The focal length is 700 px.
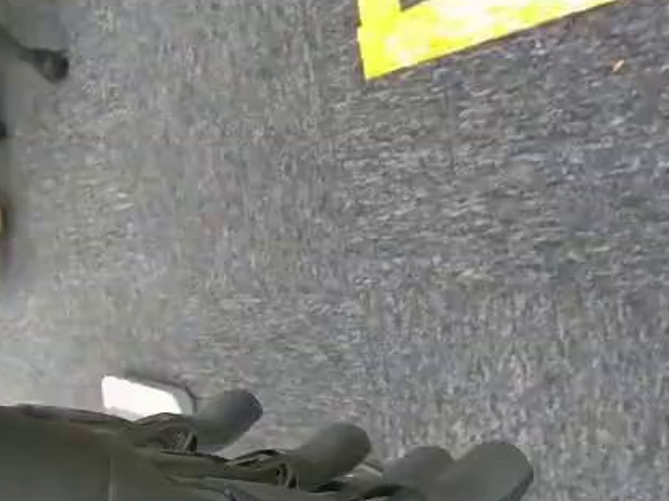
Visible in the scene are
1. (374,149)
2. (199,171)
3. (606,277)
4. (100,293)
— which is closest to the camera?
(606,277)

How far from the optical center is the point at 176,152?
3.660 feet

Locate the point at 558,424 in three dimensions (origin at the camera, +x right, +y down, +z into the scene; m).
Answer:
(0.227, 0.178, 0.705)

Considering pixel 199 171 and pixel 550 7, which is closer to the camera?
pixel 550 7

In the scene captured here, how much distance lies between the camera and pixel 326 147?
0.882m

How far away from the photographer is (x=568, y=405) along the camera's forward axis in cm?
69.4

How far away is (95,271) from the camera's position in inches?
53.91

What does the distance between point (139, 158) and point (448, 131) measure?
0.636 m

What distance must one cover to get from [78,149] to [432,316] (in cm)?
86.0

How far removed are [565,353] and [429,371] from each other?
0.571ft

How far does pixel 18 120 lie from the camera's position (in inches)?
60.01

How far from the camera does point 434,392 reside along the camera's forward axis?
0.811 metres

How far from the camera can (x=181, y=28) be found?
1.060 m

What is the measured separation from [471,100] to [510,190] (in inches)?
4.01

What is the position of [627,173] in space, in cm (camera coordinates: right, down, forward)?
(25.8, -6.7, 62.6)

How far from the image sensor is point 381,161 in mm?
823

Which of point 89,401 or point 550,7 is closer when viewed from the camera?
point 550,7

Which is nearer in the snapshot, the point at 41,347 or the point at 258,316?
the point at 258,316

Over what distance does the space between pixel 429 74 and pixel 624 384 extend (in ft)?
1.219

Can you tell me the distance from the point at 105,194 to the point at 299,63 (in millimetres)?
571

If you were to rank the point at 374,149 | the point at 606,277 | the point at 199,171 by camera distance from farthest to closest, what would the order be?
1. the point at 199,171
2. the point at 374,149
3. the point at 606,277

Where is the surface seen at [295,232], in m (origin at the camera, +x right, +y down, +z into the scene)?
(-0.053, -0.023, 0.941)

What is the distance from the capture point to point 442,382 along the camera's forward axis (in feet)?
2.630
